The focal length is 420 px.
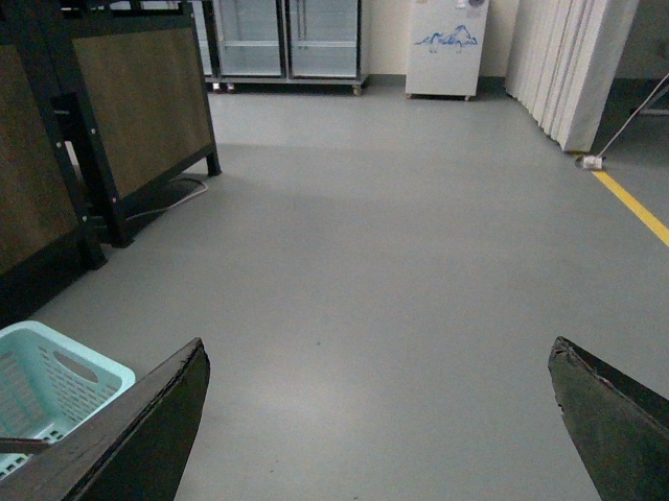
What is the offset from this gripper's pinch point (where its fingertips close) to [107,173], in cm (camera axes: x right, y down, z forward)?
(-66.1, -25.8, 108.4)

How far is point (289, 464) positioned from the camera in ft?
2.235

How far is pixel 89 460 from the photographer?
6.3 centimetres

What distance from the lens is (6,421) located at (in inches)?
26.22

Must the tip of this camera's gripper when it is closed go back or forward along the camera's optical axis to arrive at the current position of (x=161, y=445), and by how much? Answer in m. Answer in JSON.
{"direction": "back", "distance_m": 0.022}

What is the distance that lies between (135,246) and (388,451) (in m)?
1.039

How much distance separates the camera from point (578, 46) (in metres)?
1.959

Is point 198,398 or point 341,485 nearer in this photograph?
point 198,398

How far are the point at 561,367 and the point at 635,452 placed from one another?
0.88 inches

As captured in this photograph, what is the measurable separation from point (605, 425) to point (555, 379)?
1.7 centimetres

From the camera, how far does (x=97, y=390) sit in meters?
0.621

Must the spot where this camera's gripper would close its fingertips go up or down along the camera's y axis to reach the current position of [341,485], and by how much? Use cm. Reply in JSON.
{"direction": "down", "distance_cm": 33.8}

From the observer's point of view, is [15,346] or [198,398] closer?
[198,398]

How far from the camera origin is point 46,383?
0.692 metres

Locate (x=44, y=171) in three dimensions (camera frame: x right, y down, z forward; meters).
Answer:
(-0.711, -0.206, 1.008)

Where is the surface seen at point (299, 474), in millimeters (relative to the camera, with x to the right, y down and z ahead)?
(-57, 353, 667)

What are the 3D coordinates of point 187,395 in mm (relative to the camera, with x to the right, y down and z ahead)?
(-31, 29, 87)

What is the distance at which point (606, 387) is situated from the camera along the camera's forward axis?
3.13 inches

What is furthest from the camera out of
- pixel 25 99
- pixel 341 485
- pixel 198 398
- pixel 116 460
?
pixel 25 99

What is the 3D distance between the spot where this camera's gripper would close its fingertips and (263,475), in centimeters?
66.7

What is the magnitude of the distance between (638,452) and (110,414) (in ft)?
0.308

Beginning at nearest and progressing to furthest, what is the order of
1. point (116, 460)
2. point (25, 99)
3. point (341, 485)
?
1. point (116, 460)
2. point (341, 485)
3. point (25, 99)

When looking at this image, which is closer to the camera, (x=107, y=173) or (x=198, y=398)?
(x=198, y=398)

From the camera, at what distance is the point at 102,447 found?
0.065m

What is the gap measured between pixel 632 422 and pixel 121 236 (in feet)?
4.674

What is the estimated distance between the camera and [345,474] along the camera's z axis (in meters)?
0.665
